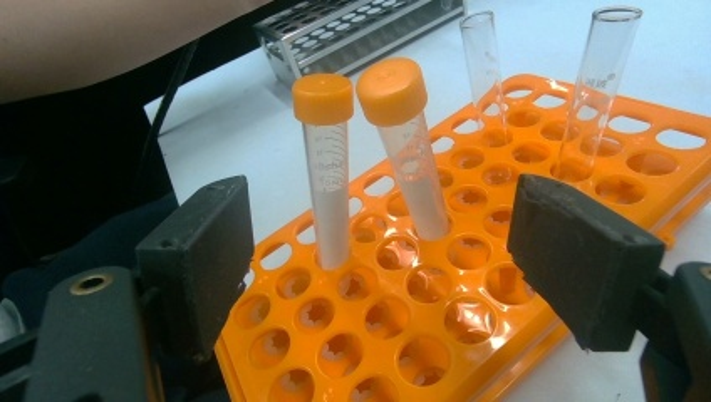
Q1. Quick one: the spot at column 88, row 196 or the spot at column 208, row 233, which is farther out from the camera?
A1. spot at column 88, row 196

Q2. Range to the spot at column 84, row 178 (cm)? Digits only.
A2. 115.5

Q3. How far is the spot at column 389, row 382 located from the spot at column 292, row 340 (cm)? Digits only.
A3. 4.4

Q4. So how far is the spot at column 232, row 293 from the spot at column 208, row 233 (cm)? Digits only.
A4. 1.9

